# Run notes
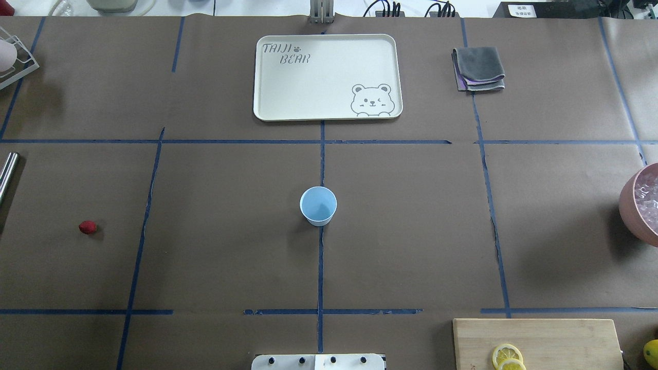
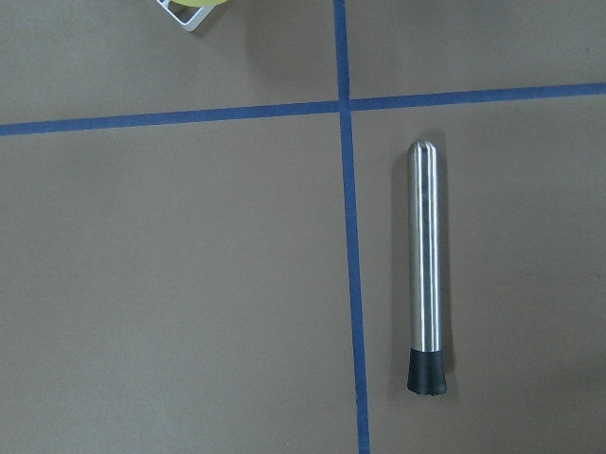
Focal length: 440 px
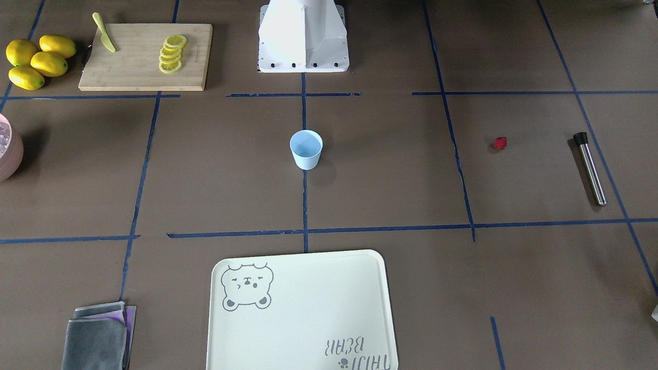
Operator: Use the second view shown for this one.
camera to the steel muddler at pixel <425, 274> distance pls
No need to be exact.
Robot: 367 millimeters.
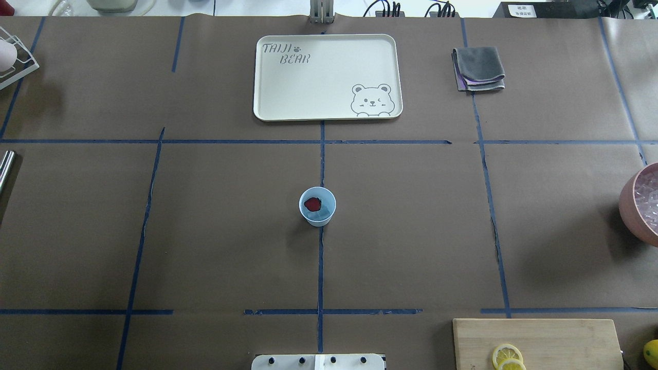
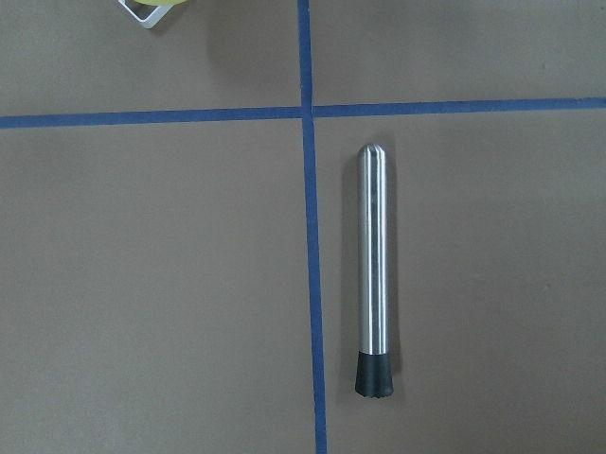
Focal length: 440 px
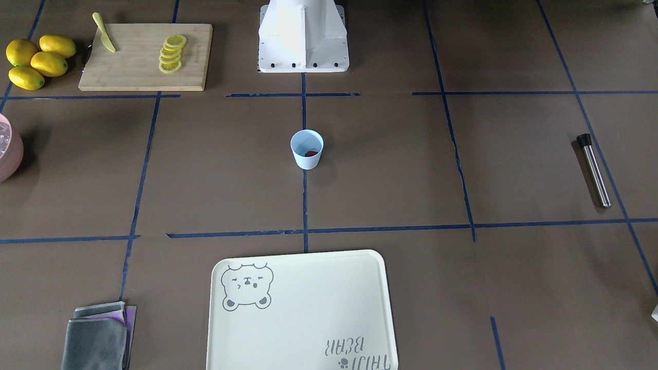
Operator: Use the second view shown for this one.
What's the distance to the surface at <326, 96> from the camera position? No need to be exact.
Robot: 377 millimeters.
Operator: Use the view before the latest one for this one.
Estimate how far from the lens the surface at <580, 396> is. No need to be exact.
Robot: 399 millimeters.
